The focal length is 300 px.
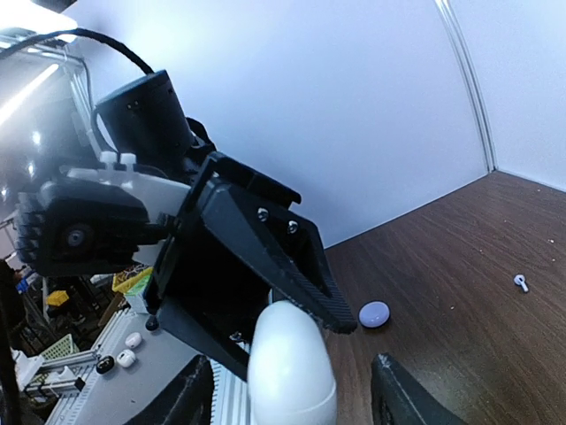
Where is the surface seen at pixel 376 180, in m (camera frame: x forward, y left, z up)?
(0.765, -0.234, 0.080)

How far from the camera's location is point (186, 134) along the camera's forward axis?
20.0 cm

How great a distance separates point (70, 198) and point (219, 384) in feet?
1.482

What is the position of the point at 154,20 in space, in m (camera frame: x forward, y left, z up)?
(0.600, 0.334, 0.476)

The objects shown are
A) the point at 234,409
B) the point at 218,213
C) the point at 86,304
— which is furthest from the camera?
the point at 86,304

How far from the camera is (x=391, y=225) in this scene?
0.712m

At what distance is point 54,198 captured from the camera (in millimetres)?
82

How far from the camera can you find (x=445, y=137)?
747 millimetres

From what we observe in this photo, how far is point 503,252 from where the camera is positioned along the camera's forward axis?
1.427 feet

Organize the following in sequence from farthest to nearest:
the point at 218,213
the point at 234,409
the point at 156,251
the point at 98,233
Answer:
1. the point at 234,409
2. the point at 156,251
3. the point at 218,213
4. the point at 98,233

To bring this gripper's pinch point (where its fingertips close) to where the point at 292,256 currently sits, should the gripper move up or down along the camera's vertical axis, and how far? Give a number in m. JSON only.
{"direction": "up", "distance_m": 0.031}

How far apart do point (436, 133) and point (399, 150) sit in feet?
0.421

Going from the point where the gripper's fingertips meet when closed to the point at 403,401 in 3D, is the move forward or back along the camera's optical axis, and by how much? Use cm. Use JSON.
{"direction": "back", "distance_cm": 2.4}

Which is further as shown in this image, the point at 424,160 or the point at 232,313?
the point at 424,160

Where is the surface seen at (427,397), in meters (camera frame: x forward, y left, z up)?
(0.064, -0.038, -0.050)

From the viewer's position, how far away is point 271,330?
0.100 m

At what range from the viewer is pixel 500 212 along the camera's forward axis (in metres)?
0.541

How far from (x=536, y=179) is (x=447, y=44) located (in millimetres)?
438

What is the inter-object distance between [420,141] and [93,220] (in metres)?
0.802

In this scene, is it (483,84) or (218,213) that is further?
(483,84)

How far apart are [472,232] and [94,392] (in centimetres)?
89.0

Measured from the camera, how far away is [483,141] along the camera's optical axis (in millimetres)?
749

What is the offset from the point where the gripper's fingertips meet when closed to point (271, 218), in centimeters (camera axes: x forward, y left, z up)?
(5.4, 0.9, 5.1)

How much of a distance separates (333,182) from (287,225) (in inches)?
24.46

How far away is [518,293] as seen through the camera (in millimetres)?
342

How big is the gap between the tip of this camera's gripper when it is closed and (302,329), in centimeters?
1.5

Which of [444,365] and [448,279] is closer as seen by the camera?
[444,365]
